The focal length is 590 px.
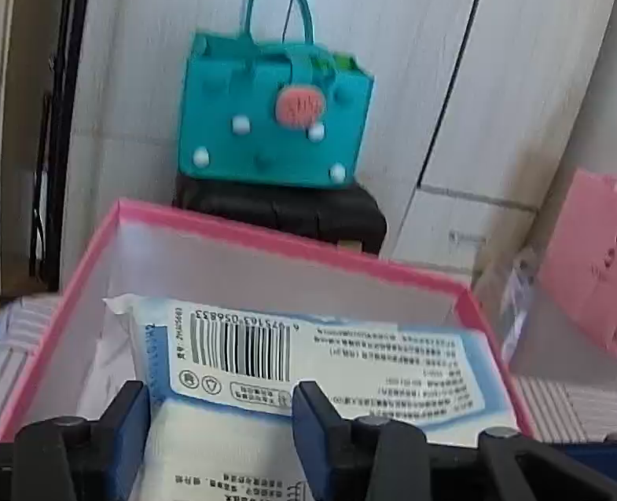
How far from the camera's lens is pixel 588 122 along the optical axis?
1206 millimetres

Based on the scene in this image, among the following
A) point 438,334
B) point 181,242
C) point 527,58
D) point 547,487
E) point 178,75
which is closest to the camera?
point 547,487

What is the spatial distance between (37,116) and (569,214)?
1.171 metres

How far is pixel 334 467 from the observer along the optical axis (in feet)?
0.335

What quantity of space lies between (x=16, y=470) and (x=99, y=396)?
24.9cm

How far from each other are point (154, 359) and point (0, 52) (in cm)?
108.9

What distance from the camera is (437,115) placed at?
3.785ft

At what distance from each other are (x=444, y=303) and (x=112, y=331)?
0.197m

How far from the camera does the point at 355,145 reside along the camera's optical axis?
0.956 meters

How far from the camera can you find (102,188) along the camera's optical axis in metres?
1.079

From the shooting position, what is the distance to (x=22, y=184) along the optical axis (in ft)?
4.045

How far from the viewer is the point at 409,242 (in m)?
1.306

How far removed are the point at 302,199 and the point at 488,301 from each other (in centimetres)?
61.4

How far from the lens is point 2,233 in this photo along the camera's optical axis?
1211 mm

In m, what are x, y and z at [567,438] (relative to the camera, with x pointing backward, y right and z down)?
(-0.414, 0.209, 0.145)

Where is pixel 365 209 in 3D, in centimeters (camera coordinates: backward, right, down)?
(-100.9, 9.8, -7.1)

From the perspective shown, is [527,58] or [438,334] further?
[527,58]

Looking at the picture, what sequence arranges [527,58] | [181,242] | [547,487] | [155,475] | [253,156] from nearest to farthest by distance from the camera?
[547,487] < [155,475] < [181,242] < [253,156] < [527,58]

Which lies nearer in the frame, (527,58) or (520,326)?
(527,58)

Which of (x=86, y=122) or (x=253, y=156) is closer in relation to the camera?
(x=253, y=156)

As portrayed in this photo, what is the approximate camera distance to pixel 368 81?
89.9cm

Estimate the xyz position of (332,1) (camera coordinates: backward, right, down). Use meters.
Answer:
(-0.988, 0.053, -0.444)

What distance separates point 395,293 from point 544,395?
8.58 inches
